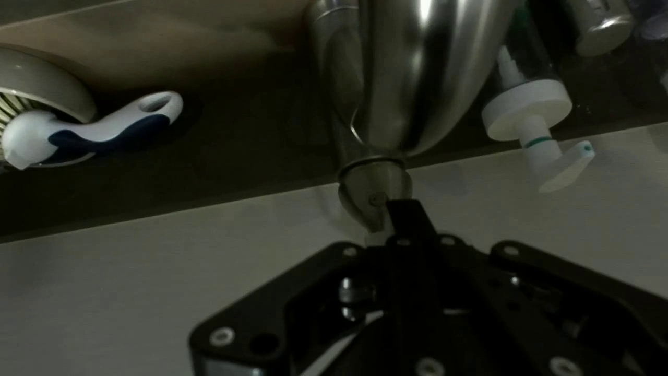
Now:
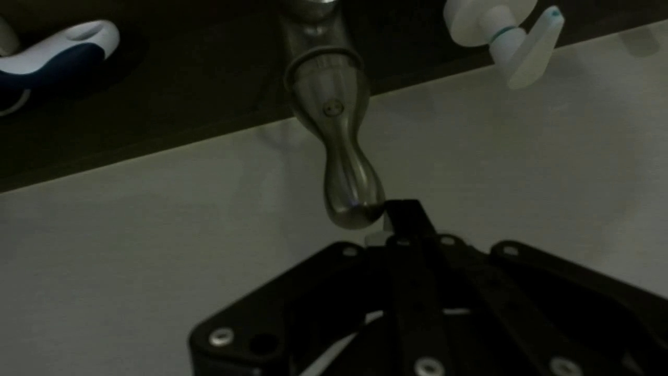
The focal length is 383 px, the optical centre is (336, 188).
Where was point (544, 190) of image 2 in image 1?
hidden
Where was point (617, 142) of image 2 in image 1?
[639, 232]
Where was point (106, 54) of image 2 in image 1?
[171, 121]
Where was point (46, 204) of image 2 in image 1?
[101, 246]
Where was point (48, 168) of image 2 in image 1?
[106, 214]
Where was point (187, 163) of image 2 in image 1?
[232, 218]
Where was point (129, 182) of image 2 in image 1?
[177, 232]
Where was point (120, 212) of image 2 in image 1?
[168, 259]
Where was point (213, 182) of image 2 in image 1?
[254, 238]
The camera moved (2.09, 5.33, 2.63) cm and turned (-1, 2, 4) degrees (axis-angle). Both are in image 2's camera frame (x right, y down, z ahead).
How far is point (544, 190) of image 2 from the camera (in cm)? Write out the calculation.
Match in image 1: hidden, so can't triangulate
Estimated depth: about 31.9 cm
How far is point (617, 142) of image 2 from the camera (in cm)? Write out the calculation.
Match in image 1: (639, 232)
Lens distortion: small
Corrected for the turn = (639, 232) rotated by (1, -2, -4) degrees = (619, 204)
Shift in y = 204 - 142 = 62 px
Pixels from centre = 204 - 188 = 16 px
Depth = (focal length * move down - pixels from centre * move ahead) / shift = (383 * 5.33 - 16 * 2.63) / 62 = (2041.39 - 42.08) / 62 = 1999.31 / 62 = 32.2 cm
